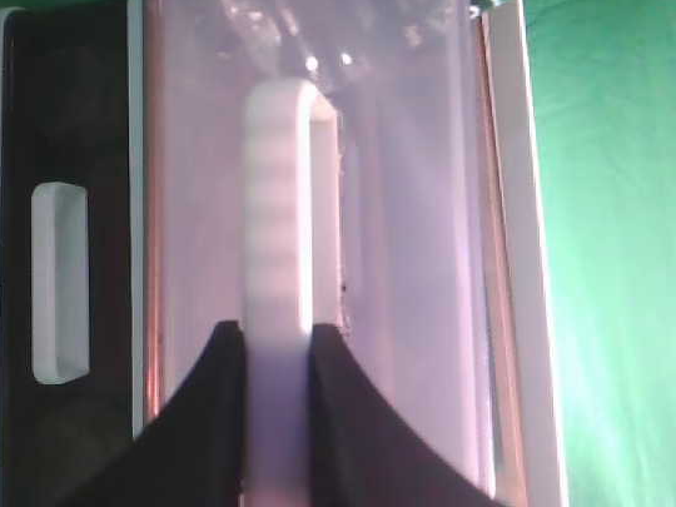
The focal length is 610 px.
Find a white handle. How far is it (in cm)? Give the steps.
Location: (59, 257)
Edges: (58, 183), (61, 383)
Span in pixels = √((61 − 58)² + (383 − 183)²) = 200 px
True span ≈ 9.7 cm
Depth = focal length × true span / span in pixels = 610 × 9.7 / 200 = 29.6 cm
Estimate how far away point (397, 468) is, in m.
0.07
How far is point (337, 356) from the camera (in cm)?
10.0
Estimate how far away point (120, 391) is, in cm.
31.3
